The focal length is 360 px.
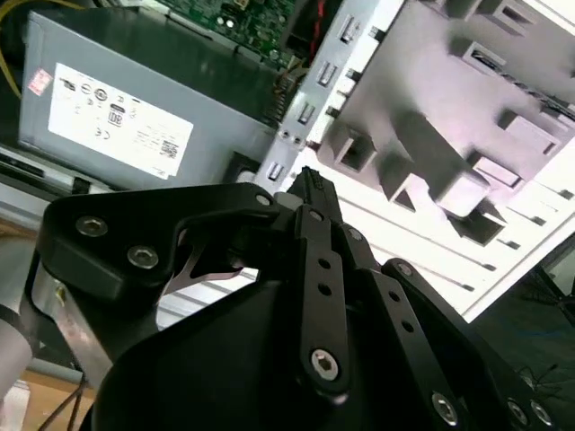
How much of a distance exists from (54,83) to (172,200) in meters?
0.155

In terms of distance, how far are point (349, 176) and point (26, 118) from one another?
11.11 inches

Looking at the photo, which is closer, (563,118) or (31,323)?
(31,323)

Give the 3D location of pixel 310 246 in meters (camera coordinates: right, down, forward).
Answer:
(0.007, 0.009, 0.100)

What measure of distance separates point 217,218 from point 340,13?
4.62 inches

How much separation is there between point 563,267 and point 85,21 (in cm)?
159.8

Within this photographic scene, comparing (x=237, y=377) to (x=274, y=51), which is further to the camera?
(x=274, y=51)

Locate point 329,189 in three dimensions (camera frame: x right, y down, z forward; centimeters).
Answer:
(1.9, -1.0, 15.5)

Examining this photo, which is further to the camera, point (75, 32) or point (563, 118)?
point (563, 118)

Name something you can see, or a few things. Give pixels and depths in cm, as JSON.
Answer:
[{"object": "grey fixture block", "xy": [471, 54], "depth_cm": 29.7}]

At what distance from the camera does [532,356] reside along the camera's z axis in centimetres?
179.2

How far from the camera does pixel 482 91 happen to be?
331 mm

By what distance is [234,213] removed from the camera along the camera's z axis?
0.106m

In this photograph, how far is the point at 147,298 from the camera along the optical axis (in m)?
0.074

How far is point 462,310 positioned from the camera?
0.490 m

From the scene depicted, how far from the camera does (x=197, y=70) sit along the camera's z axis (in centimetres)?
22.7

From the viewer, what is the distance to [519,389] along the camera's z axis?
86 mm

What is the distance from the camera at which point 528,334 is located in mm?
1700
